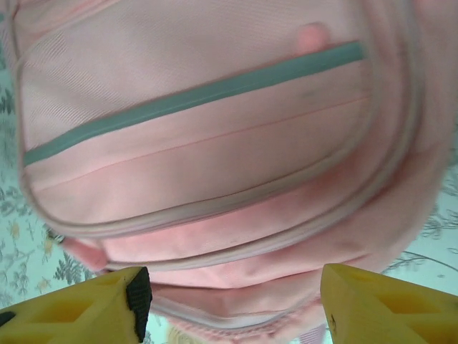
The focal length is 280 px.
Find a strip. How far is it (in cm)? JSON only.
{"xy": [193, 97], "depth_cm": 14.5}
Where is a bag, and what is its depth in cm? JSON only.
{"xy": [215, 165], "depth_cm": 14.2}
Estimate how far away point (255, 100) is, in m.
0.138
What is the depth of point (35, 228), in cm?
32.5
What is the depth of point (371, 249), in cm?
14.7
